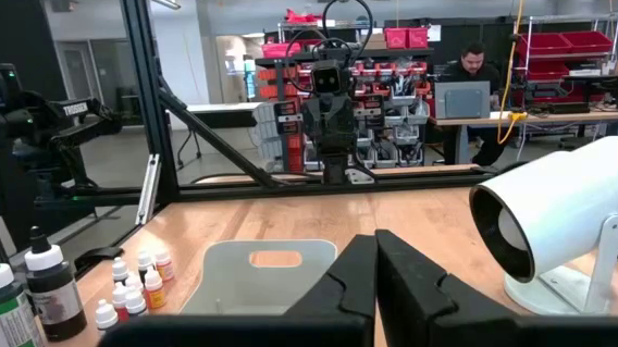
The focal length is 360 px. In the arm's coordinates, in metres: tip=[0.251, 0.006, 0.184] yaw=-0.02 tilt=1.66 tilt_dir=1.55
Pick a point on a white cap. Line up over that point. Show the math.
White cap: at (107, 317)
Going straight down, the gripper lands: below the image
Error right in the image: about -0.246 m
Error up in the image: about 0.195 m
Image right, in the arm's axes = (cos(yaw), sin(yaw)) = (cos(-0.02), sin(-0.02)) = (1.000, -0.020)
Image up, in the arm's axes = (-sin(yaw), cos(yaw)) = (0.020, 1.000)
Move = error right * image right + error up * image up = -0.246 * (1.000, -0.020) + 0.195 * (0.020, 1.000) = (-0.242, 0.200) m
Goal = tip + move = (0.251, 0.006) + (-0.242, 0.200) = (0.009, 0.206) m
Distance to move = sqrt((-0.242)^2 + 0.200^2) = 0.314 m
Lined up before the move (within 0.02 m)? 0.314 >= 0.02, so no
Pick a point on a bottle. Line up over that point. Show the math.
Bottle: at (51, 284)
Going straight down, the gripper lands: below the image
Error right in the image: about -0.299 m
Error up in the image: about 0.204 m
Image right, in the arm's axes = (cos(yaw), sin(yaw)) = (cos(-0.02), sin(-0.02)) = (1.000, -0.020)
Image up, in the arm's axes = (-sin(yaw), cos(yaw)) = (0.020, 1.000)
Move = error right * image right + error up * image up = -0.299 * (1.000, -0.020) + 0.204 * (0.020, 1.000) = (-0.295, 0.210) m
Goal = tip + move = (0.251, 0.006) + (-0.295, 0.210) = (-0.044, 0.216) m
Distance to move = sqrt((-0.295)^2 + 0.210^2) = 0.362 m
Lined up before the move (within 0.02 m)? 0.362 >= 0.02, so no
